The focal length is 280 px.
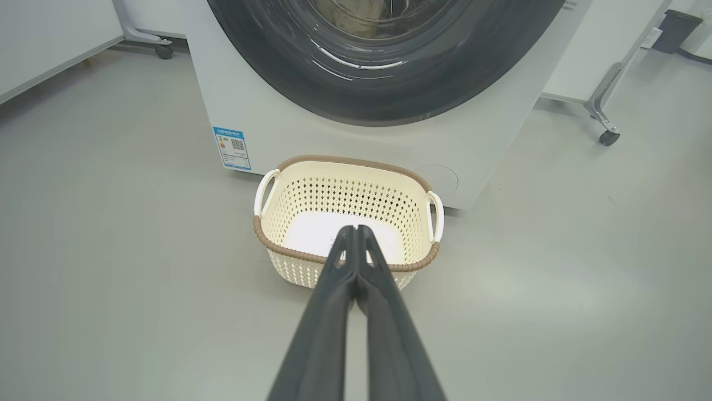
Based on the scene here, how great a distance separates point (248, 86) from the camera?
0.493 m

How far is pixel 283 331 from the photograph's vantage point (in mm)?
458

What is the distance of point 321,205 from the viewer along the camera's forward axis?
1.996 feet

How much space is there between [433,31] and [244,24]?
27.5 cm

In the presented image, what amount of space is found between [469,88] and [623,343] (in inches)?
21.40

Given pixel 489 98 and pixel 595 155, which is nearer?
pixel 489 98

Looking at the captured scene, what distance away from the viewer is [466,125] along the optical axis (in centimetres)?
48.5

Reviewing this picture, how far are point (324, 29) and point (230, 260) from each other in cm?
44.2

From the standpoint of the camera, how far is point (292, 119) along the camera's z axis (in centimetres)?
53.1

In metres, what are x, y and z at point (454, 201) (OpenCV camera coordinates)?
(0.222, 0.003, 0.627)

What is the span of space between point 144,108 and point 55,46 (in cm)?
39.4

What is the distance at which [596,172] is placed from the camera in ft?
2.801

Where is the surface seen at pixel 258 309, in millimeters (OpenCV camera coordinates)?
(-166, 186, 478)

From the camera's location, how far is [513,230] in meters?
0.651

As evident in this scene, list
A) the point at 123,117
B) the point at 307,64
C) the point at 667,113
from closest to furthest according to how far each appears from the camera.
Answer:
the point at 307,64 → the point at 123,117 → the point at 667,113

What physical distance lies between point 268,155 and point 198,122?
0.386 metres

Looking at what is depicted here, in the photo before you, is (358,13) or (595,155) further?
(595,155)

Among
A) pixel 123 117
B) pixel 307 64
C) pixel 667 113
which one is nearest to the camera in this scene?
pixel 307 64

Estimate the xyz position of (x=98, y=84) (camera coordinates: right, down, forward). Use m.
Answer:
(-0.909, -0.408, 0.933)

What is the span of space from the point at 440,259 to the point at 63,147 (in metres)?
1.011

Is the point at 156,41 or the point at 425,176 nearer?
the point at 425,176

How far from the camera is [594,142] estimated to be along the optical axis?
98.6 centimetres

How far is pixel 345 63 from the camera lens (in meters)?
0.430
